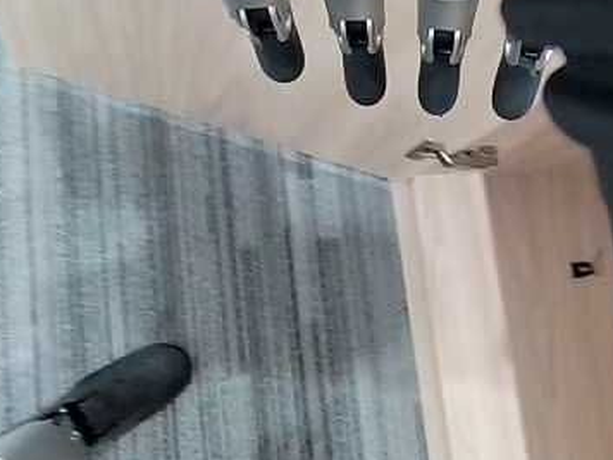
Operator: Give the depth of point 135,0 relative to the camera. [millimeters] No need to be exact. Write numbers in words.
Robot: Three hundred fifty-eight millimetres
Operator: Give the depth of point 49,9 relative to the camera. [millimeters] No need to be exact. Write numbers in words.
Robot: Three hundred ninety-six millimetres
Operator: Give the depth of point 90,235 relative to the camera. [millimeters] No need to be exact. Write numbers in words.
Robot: Five hundred sixty-two millimetres
